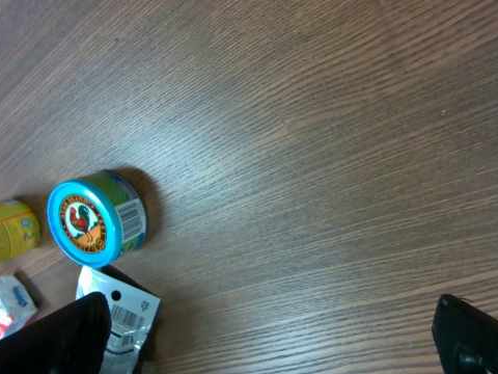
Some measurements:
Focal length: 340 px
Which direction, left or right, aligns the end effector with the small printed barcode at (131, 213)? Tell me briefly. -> Left.
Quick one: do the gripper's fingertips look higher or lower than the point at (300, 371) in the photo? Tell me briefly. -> In the photo, the gripper's fingertips appear higher than the point at (300, 371).
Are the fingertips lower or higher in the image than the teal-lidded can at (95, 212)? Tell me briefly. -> In the image, the fingertips appear lower than the teal-lidded can at (95, 212).
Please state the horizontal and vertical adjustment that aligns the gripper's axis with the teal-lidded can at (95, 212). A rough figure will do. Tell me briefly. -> Go 13 centimeters to the left and 5 centimeters down.
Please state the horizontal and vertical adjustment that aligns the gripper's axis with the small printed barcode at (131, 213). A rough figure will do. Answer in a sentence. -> It's 11 centimeters to the left and 6 centimeters down in the gripper's frame.
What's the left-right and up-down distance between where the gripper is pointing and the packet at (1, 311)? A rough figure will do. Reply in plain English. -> 28 centimeters to the left and 18 centimeters down, then it's aligned.
